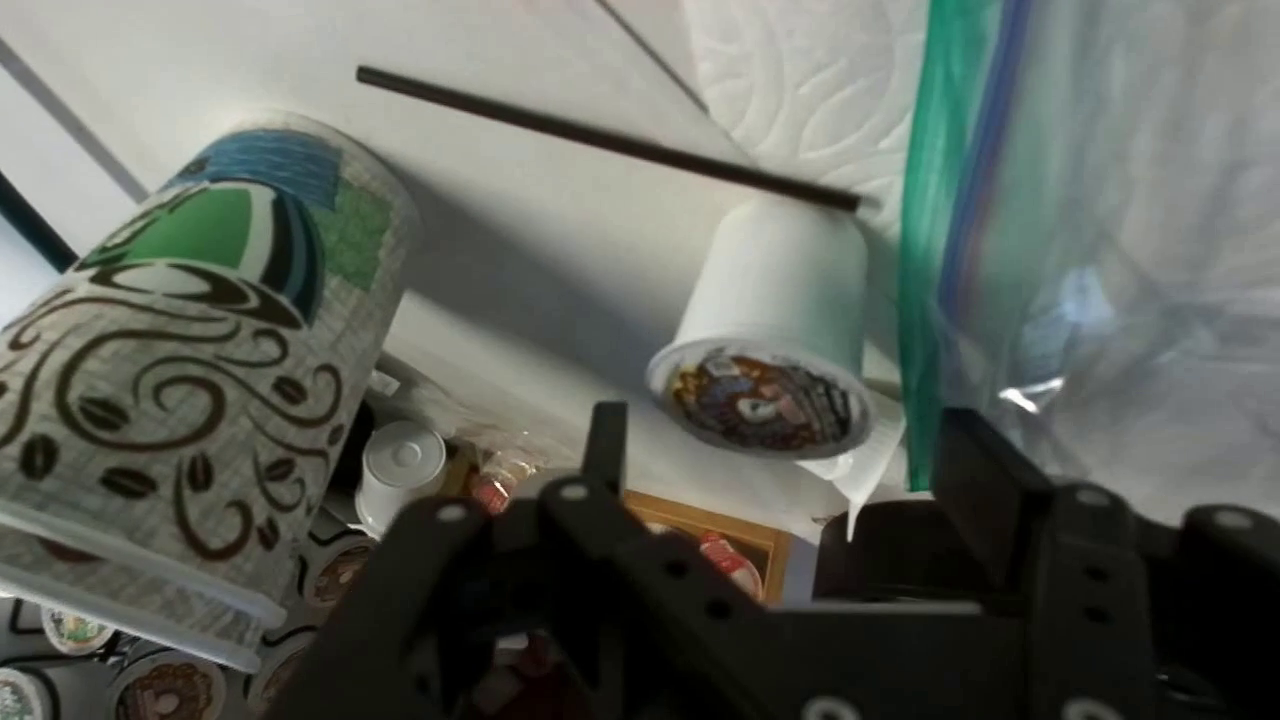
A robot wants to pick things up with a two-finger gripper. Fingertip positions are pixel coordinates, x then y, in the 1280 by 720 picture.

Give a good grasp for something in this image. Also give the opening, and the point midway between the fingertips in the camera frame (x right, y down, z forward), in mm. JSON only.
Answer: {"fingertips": [[638, 270], [940, 335]], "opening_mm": 70, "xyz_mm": [32, -14, 170]}

